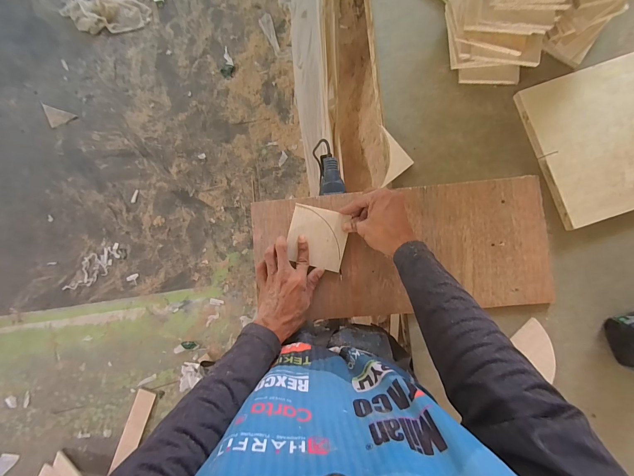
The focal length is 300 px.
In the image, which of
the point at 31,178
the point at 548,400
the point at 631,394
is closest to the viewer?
the point at 548,400

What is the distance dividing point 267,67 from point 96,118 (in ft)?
2.521

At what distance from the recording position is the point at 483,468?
0.244 meters

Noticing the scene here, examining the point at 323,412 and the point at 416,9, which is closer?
the point at 323,412

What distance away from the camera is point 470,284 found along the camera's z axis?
0.504 meters

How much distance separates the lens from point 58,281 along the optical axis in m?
1.287

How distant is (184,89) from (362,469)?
1.488m

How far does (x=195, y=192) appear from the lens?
130.7cm

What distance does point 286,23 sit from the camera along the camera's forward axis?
129.8 cm

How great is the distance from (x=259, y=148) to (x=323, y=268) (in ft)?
3.106

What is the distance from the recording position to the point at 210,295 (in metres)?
1.308

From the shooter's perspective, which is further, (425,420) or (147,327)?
(147,327)

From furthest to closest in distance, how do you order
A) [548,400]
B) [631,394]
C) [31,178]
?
[31,178], [631,394], [548,400]

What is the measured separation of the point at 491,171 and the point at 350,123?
2.587 feet

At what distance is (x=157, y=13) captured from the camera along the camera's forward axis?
1293 millimetres

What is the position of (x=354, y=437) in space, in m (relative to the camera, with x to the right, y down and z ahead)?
(0.037, 0.198, 0.298)

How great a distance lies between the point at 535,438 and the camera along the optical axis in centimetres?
25.2

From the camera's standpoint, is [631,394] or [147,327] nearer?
[631,394]

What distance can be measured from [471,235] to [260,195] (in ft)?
3.178

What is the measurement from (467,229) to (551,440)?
0.323 metres

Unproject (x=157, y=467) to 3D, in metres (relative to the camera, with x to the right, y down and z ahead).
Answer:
(-0.159, 0.230, 0.300)

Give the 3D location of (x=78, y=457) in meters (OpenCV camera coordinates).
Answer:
(-0.994, 0.916, 1.250)

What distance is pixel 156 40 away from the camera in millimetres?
1298
